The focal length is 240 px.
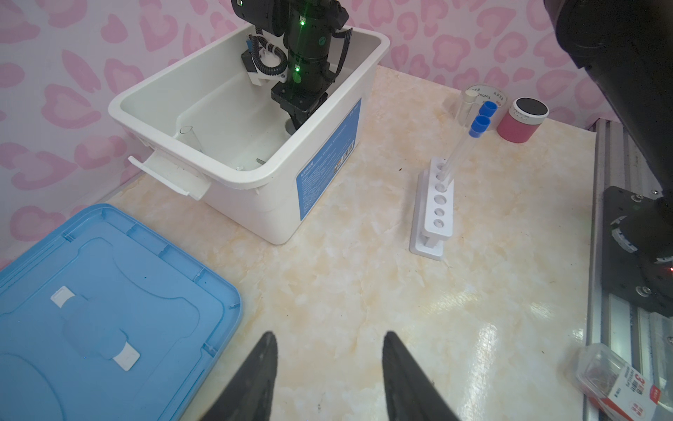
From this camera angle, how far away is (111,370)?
273 mm

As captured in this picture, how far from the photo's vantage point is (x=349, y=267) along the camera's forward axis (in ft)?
1.119

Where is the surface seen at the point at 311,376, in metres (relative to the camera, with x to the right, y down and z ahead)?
(-0.018, 0.180, 0.272)

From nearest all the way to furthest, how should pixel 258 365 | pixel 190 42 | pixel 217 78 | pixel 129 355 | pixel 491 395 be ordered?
pixel 258 365, pixel 491 395, pixel 129 355, pixel 217 78, pixel 190 42

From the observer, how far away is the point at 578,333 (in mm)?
290

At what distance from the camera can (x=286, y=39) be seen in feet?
1.041

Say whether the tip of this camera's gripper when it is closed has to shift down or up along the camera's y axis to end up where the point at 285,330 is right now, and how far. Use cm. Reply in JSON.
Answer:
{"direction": "down", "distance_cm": 9.2}

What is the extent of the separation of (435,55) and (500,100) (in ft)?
0.740

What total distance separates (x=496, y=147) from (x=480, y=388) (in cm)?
40.6

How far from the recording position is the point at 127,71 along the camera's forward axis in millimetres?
398

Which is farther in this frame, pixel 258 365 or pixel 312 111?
pixel 312 111

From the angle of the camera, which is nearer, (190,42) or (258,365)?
(258,365)

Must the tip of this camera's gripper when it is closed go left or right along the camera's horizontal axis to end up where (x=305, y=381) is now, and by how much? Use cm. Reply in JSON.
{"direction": "left", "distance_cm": 2.4}

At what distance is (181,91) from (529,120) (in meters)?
0.595

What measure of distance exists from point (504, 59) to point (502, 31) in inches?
2.27

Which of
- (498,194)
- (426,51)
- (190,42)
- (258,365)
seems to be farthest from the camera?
(426,51)

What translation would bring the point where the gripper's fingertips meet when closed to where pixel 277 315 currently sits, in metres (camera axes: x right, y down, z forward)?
(-0.064, 0.078, 0.214)

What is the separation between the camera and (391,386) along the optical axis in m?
0.081

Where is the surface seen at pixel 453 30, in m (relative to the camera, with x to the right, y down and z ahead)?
(0.306, -0.407, 0.570)

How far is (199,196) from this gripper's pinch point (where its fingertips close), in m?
0.200

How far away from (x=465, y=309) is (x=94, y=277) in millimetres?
515

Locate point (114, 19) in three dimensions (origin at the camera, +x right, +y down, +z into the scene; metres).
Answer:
(-0.327, -0.274, 0.360)

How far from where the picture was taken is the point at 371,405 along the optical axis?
0.841 feet

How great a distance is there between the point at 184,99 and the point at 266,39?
143 millimetres

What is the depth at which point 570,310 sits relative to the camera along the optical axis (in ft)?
0.997

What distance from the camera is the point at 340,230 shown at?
37.5 cm

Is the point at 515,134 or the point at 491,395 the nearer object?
the point at 491,395
